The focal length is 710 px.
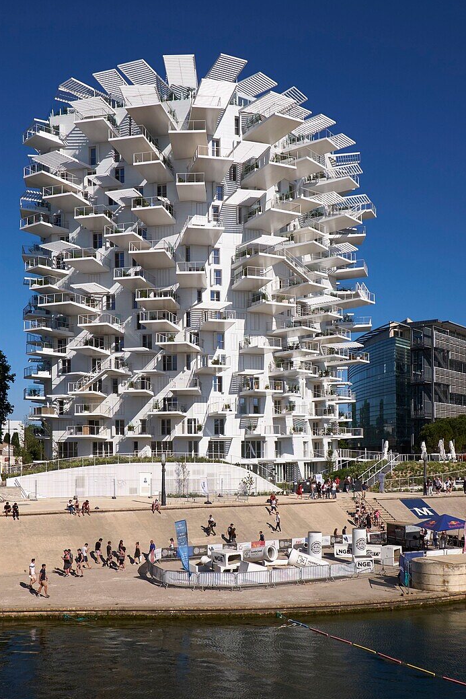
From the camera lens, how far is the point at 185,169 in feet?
218

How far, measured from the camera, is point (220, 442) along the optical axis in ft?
211

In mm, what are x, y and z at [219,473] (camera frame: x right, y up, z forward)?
(-1065, -9789, 56204)

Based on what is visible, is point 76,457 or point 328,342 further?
point 328,342

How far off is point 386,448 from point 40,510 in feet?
127

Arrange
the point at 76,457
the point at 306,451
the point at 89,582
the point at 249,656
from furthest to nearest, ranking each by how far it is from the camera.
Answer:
the point at 306,451
the point at 76,457
the point at 89,582
the point at 249,656

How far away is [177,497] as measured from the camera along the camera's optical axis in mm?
51680

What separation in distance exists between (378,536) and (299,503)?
835cm

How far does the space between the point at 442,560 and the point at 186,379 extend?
112 ft

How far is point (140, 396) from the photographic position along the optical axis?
65.3 m

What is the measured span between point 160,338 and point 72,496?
57.0 ft

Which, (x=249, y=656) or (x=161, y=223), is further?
(x=161, y=223)

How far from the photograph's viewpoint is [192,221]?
6394cm

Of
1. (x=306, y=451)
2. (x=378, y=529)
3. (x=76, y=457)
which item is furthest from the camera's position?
(x=306, y=451)

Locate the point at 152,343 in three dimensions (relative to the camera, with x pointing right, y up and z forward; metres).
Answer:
(-7.45, 0.57, 65.93)

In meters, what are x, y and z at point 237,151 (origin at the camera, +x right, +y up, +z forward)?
(0.44, 18.70, 66.61)

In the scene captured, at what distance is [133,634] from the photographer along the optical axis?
27.3 m

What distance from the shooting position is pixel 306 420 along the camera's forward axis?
230 ft

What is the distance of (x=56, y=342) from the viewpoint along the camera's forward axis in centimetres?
7011

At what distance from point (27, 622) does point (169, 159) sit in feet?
157

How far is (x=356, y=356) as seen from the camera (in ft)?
250

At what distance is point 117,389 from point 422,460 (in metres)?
29.8

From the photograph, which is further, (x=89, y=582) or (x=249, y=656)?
(x=89, y=582)
